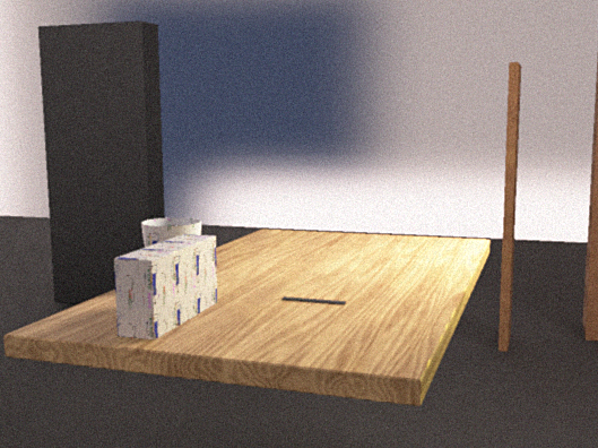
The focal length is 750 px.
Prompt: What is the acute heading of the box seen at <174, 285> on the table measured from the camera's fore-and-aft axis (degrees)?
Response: around 18°

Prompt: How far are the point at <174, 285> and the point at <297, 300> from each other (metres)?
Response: around 0.21 m

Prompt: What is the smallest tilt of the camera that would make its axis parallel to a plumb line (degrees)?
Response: around 81°

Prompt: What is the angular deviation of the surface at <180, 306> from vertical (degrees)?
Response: around 0°

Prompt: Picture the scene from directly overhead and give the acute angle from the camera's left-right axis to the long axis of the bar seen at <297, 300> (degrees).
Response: around 18°

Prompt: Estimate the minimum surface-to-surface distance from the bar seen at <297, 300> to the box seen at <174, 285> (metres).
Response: around 0.10 m

